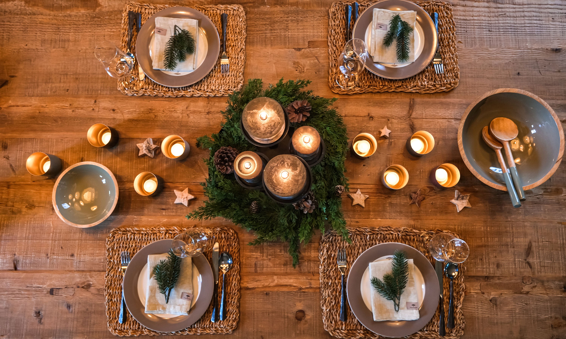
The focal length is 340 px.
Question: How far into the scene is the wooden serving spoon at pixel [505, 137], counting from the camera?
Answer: The distance from the camera to the wooden serving spoon at pixel [505, 137] comes out to 1.054 meters.

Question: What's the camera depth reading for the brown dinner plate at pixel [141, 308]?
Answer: The distance between the lens and the brown dinner plate at pixel [141, 308] is 1.054 meters.

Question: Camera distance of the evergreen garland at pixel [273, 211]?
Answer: The camera is separated from the evergreen garland at pixel [273, 211] by 0.973 meters.

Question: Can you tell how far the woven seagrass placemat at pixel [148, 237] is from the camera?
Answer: The camera sees the woven seagrass placemat at pixel [148, 237] at a depth of 1.101 meters.

